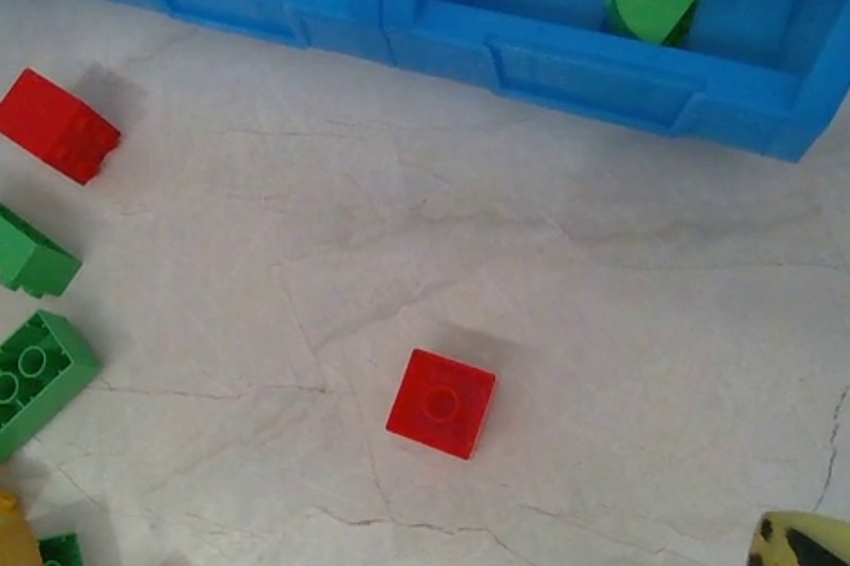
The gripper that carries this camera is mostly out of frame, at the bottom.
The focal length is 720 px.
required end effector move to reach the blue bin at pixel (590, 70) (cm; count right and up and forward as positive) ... 6.9, 3.0, 18.4
